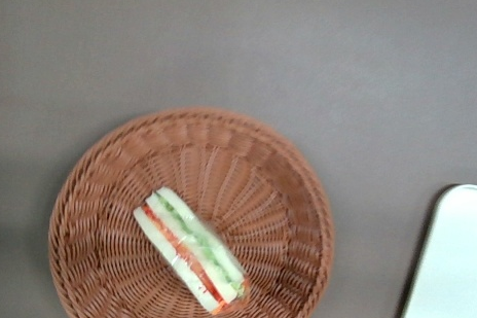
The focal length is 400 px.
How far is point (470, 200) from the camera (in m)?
0.49
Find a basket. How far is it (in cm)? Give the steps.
Location: (99, 303)
Endpoints: (48, 243), (332, 243)
Apparent size = 332 - 48 = 284 px
True size ≈ 29.1 cm
Depth = focal length · true size / apparent size = 400 · 29.1 / 284 = 41.0 cm
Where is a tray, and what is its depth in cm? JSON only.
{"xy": [469, 303], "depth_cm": 53.4}
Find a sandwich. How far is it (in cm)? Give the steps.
Location: (191, 249)
Endpoints: (171, 266), (213, 233)
Apparent size = √((213 - 171)² + (266 - 233)²) = 53 px
True size ≈ 5.1 cm
Depth = focal length · true size / apparent size = 400 · 5.1 / 53 = 38.5 cm
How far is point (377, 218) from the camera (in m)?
0.49
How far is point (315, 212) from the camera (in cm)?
42.2
